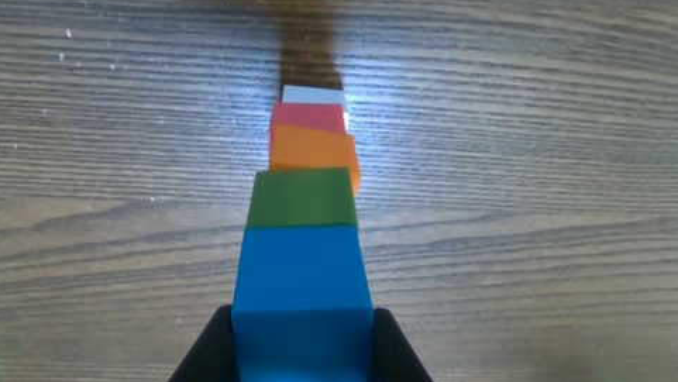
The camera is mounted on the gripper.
Between the blue cube at pixel (303, 295) and the green cube at pixel (303, 198), the one that comes first in depth is the blue cube.
Between point (217, 54) and point (288, 279), the one that comes first in depth is point (288, 279).
Between point (126, 33) and point (7, 323), the one that comes first in depth is point (126, 33).
Between point (300, 172) and point (192, 227), the one that comes first in depth is point (300, 172).
As far as I can tell, point (556, 152) is 8.7 inches from the camera.
A straight line from the green cube at pixel (303, 198) to the blue cube at pixel (303, 295) would be 1.2 inches long.
Measured point to point, point (300, 172) and point (126, 33) are 4.4 inches apart.
The segment joining point (7, 323) and point (217, 54) has a length of 8.2 inches.
